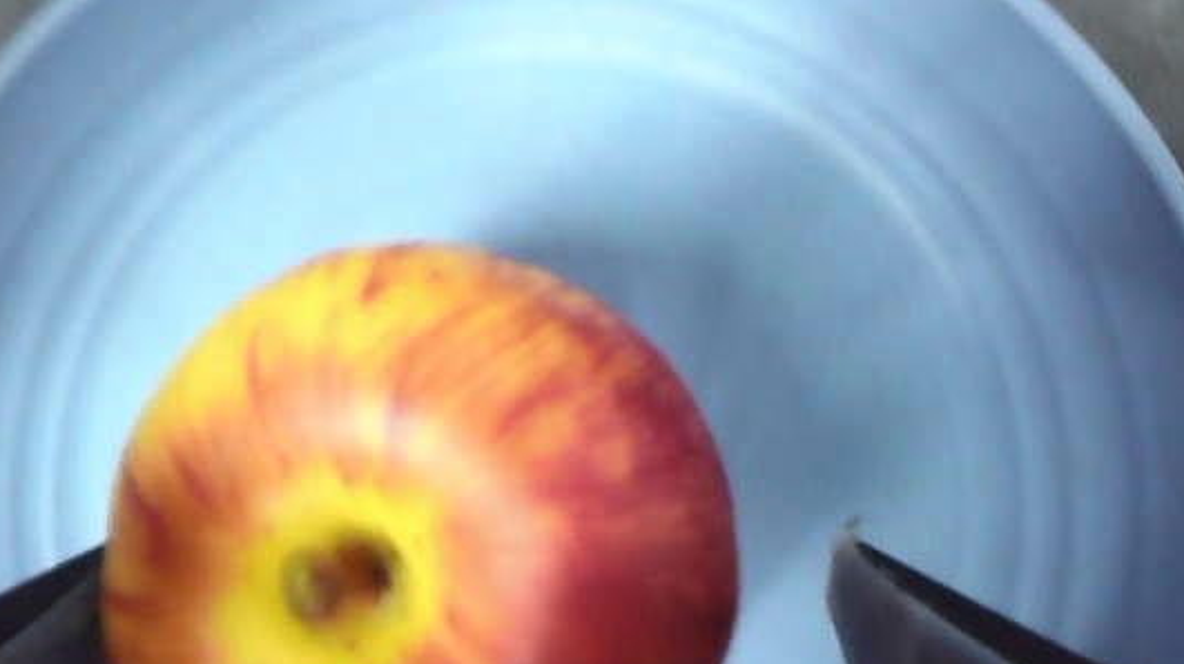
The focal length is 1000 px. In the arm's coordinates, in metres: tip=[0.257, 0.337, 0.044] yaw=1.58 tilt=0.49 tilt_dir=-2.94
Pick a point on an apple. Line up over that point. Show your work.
Apple: pixel (422, 555)
Spot straight below the gripper: (496, 562)
Error right in the picture ≈ -0.004 m
Error up in the picture ≈ 0.004 m
Picture right, in the arm's axes = (cos(yaw), sin(yaw)) = (cos(1.58), sin(1.58)) = (-0.009, 1.000)
Picture up, in the arm's axes = (-sin(yaw), cos(yaw)) = (-1.000, -0.009)
Move = error right × picture right + error up × picture up = -0.004 × (-0.009, 1.000) + 0.004 × (-1.000, -0.009) = (-0.004, -0.004) m
New position = tip + move = (0.257, 0.337) + (-0.004, -0.004) = (0.253, 0.333) m
Length of the move = √((-0.004)² + (-0.004)²) = 0.006 m
Lined up to begin with (within 0.02 m)? 0.006 < 0.02, so yes
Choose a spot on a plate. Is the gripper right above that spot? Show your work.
Plate: pixel (699, 76)
Spot straight below the gripper: (496, 562)
Error right in the picture ≈ 0.030 m
Error up in the picture ≈ 0.079 m
Picture right, in the arm's axes = (cos(yaw), sin(yaw)) = (cos(1.58), sin(1.58)) = (-0.009, 1.000)
Picture up, in the arm's axes = (-sin(yaw), cos(yaw)) = (-1.000, -0.009)
Move = error right × picture right + error up × picture up = 0.030 × (-0.009, 1.000) + 0.079 × (-1.000, -0.009) = (-0.079, 0.029) m
New position = tip + move = (0.257, 0.337) + (-0.079, 0.029) = (0.178, 0.366) m
Length of the move = √((-0.079)² + 0.029²) = 0.084 m
Lined up (within 0.02 m)? 0.084 ≥ 0.02, so no
